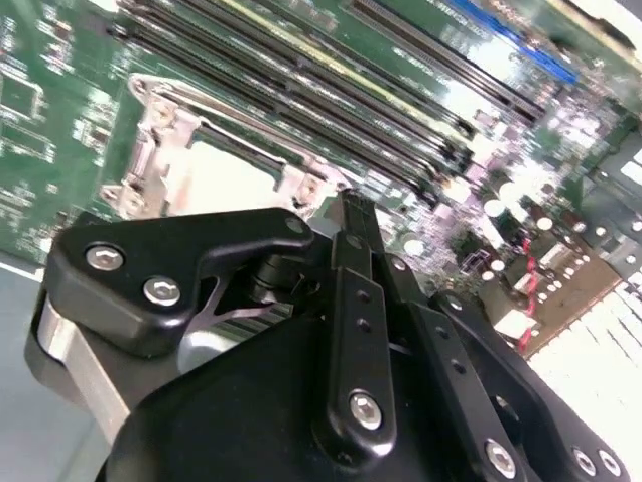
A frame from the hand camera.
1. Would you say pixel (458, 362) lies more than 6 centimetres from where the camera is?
yes
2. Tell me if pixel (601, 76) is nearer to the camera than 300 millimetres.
yes
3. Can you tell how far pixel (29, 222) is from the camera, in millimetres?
Its depth is about 198 millimetres.
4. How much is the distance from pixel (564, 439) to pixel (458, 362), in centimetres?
Around 2.7 centimetres, point to point.
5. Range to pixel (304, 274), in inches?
About 4.5 inches from the camera.
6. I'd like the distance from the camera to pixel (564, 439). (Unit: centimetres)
Depth: 8.3 centimetres.
